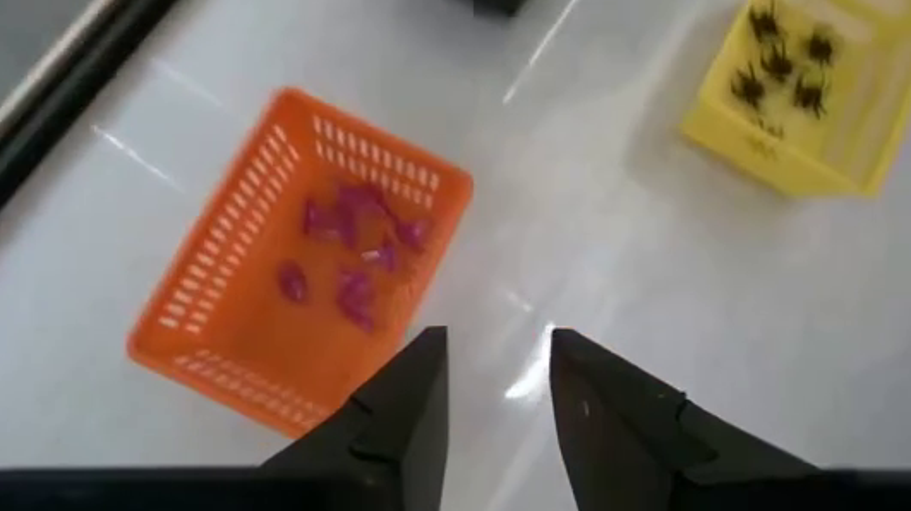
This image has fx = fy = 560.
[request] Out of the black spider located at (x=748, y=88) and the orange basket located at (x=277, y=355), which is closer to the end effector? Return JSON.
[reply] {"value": "orange basket"}
